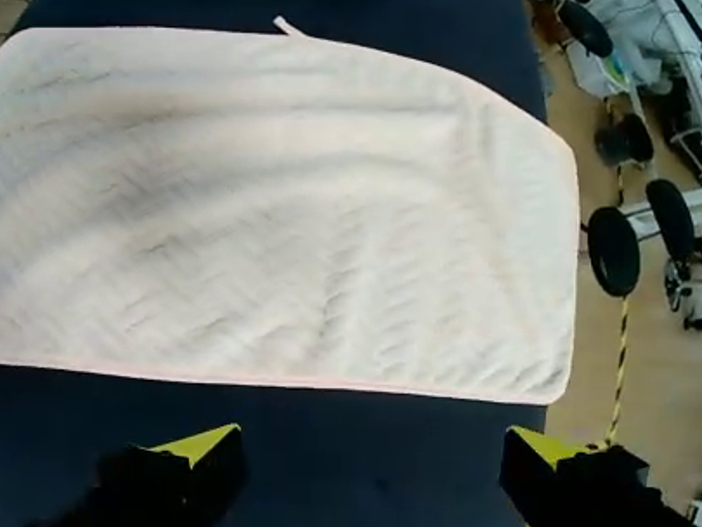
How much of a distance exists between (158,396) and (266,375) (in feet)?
0.282

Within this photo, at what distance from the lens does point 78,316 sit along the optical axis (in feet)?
0.724

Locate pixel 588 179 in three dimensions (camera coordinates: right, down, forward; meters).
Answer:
(1.130, -0.447, 1.469)

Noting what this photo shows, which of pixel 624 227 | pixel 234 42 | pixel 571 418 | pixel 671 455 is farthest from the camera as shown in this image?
pixel 671 455

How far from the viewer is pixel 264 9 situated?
0.999 ft

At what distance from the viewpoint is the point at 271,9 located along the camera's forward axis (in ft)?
1.006

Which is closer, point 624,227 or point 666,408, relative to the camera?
point 624,227

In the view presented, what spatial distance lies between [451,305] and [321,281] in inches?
4.53

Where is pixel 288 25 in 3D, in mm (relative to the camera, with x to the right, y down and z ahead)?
(-65, -239, 305)

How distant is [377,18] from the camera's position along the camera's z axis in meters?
0.341

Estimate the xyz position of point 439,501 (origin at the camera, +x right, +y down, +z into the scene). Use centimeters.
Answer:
(8.0, 21.9, 27.8)

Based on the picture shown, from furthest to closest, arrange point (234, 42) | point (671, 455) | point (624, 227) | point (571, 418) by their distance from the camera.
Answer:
point (671, 455), point (571, 418), point (624, 227), point (234, 42)

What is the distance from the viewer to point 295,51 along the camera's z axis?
0.308 meters

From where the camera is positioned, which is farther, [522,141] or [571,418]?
[571,418]

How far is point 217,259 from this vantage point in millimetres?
258

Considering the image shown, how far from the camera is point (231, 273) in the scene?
0.851 feet

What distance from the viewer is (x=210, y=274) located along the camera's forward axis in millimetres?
255

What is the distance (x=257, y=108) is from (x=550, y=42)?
6.571 feet

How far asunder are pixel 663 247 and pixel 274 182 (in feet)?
7.998

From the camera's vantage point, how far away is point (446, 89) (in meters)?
0.345

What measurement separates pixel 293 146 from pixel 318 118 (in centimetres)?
3.6

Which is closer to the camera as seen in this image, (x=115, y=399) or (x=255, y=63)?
(x=115, y=399)

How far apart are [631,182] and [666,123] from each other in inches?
49.00
